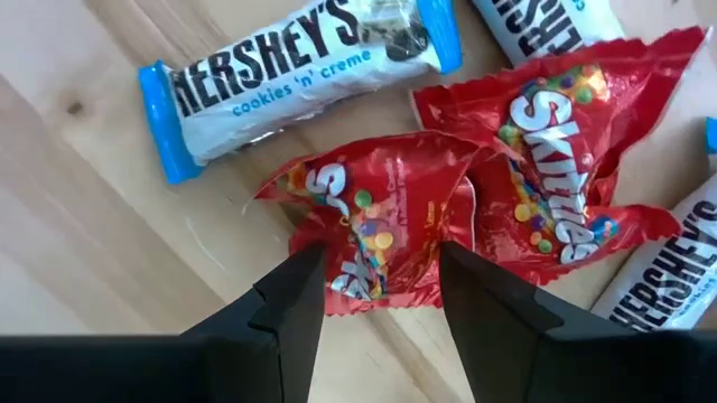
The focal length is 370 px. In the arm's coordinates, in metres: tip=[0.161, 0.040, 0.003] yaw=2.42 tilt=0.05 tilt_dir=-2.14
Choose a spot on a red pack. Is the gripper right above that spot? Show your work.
Red pack: pixel (571, 108)
Spot straight below the gripper: (392, 260)
Offset right in the picture ~ 0.045 m
Offset up in the picture ~ 0.045 m
Picture right, in the arm's axes = (cos(yaw), sin(yaw)) = (cos(2.42), sin(2.42)) = (-0.751, 0.661)
Picture up, in the arm's axes = (-sin(yaw), cos(yaw)) = (-0.661, -0.751)
Move = offset right * picture right + offset up * picture up = 0.045 * (-0.751, 0.661) + 0.045 * (-0.661, -0.751) = (-0.064, -0.004) m
New position = tip + move = (0.161, 0.040) + (-0.064, -0.004) = (0.097, 0.036) m
Distance to move = sqrt((-0.064)**2 + (-0.004)**2) = 0.064 m
Lined up (within 0.02 m)? 0.064 >= 0.02, so no
